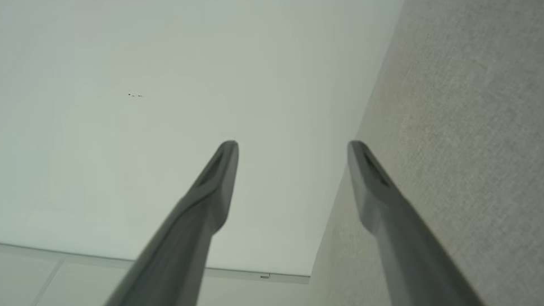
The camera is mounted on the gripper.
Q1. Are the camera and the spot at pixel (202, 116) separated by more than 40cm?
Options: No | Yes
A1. Yes

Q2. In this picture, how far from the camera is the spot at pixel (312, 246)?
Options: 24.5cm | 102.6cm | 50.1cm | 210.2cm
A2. 102.6cm

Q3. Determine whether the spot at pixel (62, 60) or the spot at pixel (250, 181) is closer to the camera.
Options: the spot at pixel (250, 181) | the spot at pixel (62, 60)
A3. the spot at pixel (62, 60)

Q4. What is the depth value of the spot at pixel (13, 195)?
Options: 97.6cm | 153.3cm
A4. 97.6cm

